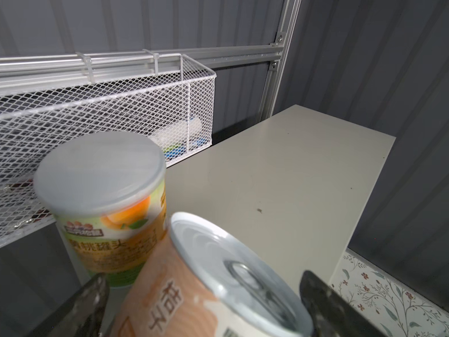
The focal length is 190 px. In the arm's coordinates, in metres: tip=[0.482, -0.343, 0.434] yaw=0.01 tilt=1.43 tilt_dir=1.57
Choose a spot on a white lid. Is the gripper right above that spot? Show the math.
White lid: at (100, 172)
Where the gripper would land: (198, 336)
Error right in the image: about -0.061 m
Error up in the image: about 0.045 m
Image right, in the arm's axes = (cos(yaw), sin(yaw)) = (cos(0.01), sin(0.01)) = (1.000, 0.010)
Image up, in the arm's axes = (-sin(yaw), cos(yaw)) = (-0.010, 1.000)
Move = error right * image right + error up * image up = -0.061 * (1.000, 0.010) + 0.045 * (-0.010, 1.000) = (-0.061, 0.044) m
New position = tip + move = (0.482, -0.343) + (-0.061, 0.044) = (0.421, -0.299) m
Length of the move = sqrt((-0.061)^2 + 0.044^2) = 0.075 m
Lined up (within 0.02 m)? 0.075 >= 0.02, so no
